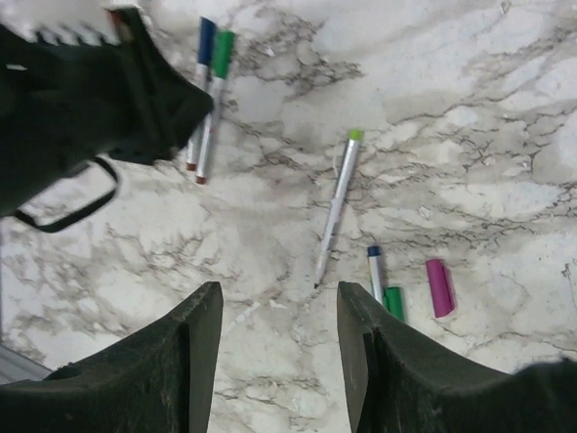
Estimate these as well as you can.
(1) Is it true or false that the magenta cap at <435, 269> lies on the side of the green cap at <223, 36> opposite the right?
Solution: false
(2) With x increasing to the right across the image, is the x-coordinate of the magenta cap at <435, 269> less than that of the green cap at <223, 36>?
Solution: no
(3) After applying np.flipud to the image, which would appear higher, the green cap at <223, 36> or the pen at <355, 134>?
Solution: the pen
